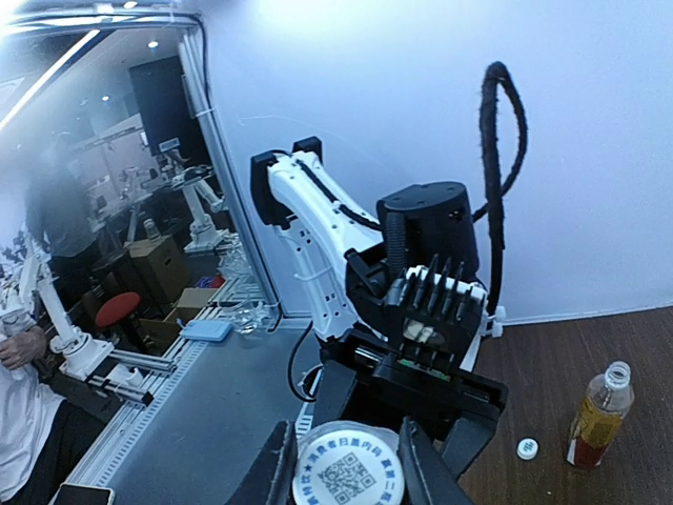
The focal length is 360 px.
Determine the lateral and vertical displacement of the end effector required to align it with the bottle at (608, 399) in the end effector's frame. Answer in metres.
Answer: It's 0.304 metres to the right and 0.192 metres down.
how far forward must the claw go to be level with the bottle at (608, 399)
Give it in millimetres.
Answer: 150 millimetres.
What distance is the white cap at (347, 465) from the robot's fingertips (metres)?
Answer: Approximately 0.012 metres.
